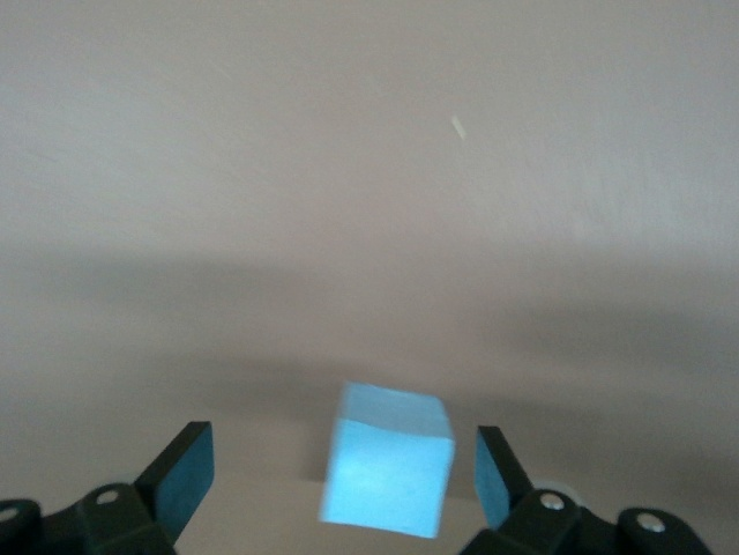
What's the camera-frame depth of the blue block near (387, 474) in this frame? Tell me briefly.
197 millimeters or so.

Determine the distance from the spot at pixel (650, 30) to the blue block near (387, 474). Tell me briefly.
Around 284 millimeters, point to point.

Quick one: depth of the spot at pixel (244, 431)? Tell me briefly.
Estimated at 285 millimeters.

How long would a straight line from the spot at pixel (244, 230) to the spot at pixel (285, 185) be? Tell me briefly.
Best guess: 37 millimeters.

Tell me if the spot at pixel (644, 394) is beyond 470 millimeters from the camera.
no

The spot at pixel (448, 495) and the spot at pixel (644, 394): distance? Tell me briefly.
Straight line: 139 millimeters.

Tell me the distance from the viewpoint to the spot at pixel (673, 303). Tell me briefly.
Roughly 273 millimeters.

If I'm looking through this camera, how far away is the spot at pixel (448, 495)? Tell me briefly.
Maybe 286 millimeters.

